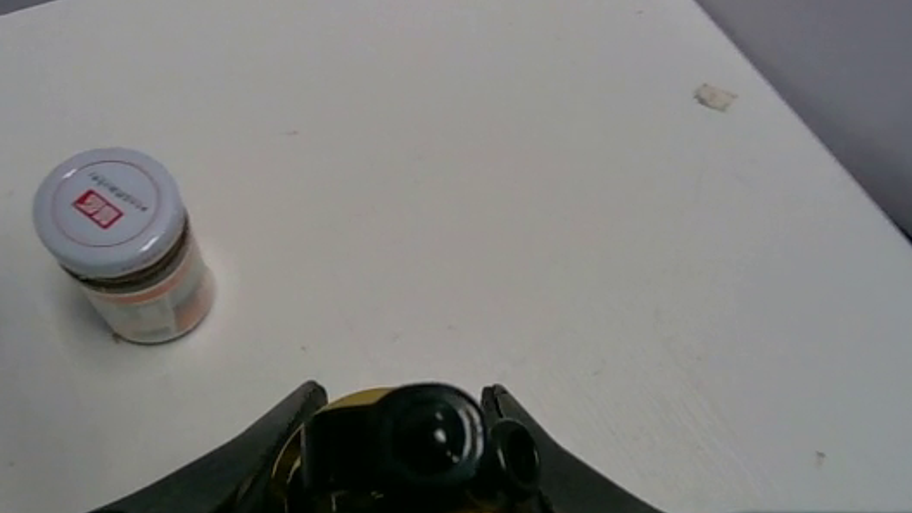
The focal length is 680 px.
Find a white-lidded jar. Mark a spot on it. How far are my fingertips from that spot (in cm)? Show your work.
Where the fingertips would meet: pixel (403, 400), depth ≈ 14.9 cm
White-lidded jar: pixel (111, 218), depth ≈ 29.2 cm
Ahead = object depth - fingertip depth = 29.2 - 14.9 = 14.3 cm
Right of the fingertips ≈ -13.3 cm
Down from the fingertips ≈ -6.3 cm
Total distance = sqrt(ahead^2 + right^2 + down^2) = sqrt(14.3^2 + (-13.3)^2 + (-6.3)^2) = 20.5 cm
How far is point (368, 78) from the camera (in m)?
0.463
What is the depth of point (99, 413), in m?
0.352
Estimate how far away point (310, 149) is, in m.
0.433
